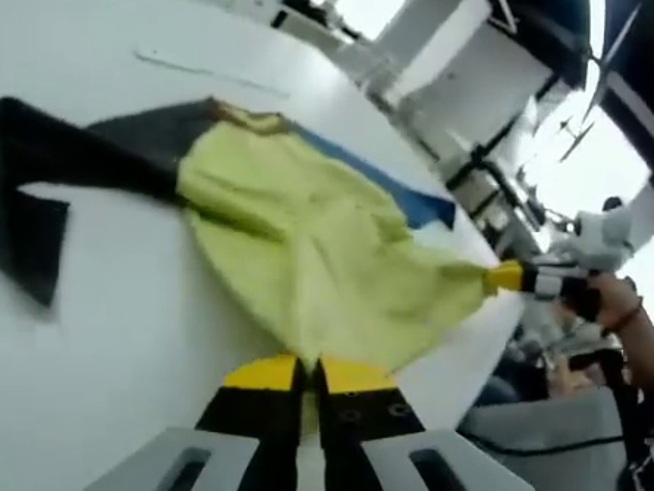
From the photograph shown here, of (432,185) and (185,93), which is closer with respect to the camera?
(185,93)

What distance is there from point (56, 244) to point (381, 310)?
264 millimetres

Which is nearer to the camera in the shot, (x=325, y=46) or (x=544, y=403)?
(x=544, y=403)

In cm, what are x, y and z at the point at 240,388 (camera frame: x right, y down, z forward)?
(-2.7, 4.7, 9.0)

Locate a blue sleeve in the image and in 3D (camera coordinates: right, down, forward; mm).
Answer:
(404,196), at (141, -87, 547)

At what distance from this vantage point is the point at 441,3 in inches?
127.45

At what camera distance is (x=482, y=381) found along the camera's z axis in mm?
342

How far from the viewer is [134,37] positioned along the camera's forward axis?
353 mm

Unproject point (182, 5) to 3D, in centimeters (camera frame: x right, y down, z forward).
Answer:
(-38.9, -66.1, 60.4)

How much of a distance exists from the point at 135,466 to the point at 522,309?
764mm

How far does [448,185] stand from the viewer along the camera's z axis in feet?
3.428

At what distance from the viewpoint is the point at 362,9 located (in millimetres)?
4408

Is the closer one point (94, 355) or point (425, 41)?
point (94, 355)

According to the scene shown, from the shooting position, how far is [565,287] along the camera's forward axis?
0.283 meters

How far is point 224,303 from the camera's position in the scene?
0.206m

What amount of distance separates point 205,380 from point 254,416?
0.108 m

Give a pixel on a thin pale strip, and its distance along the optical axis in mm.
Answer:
[209, 71], 417 mm

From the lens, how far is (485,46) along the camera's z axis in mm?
3901

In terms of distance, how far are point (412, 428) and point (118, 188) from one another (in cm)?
24.3

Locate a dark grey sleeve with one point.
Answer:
(22, 196)
